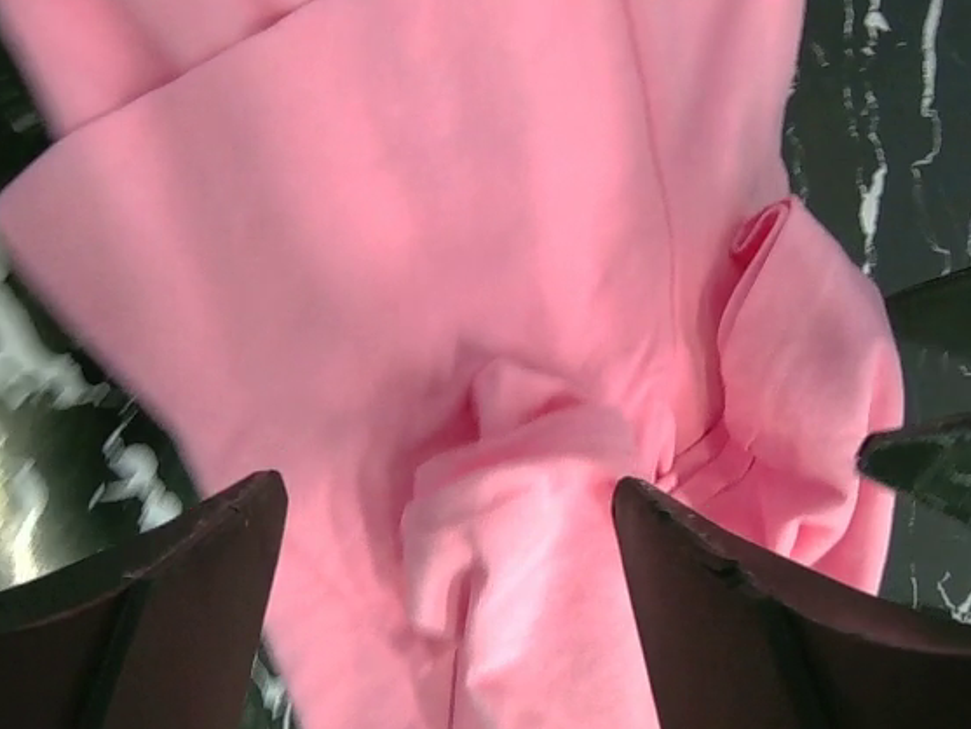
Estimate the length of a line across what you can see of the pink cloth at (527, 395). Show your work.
Physical size ≈ 21.3 cm
Edge pixels: (140, 395), (900, 395)
Size in pixels = 900 − 140 = 760 px
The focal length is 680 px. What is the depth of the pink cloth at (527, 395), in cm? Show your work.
Distance from the camera = focal length × physical size ÷ size in pixels = 680 × 21.3 ÷ 760 = 19.1 cm
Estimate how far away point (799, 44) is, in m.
0.244
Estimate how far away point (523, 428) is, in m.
0.191
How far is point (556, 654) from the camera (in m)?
0.202
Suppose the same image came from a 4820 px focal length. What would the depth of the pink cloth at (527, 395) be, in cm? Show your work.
Distance from the camera = focal length × physical size ÷ size in pixels = 4820 × 21.3 ÷ 760 = 135.1 cm
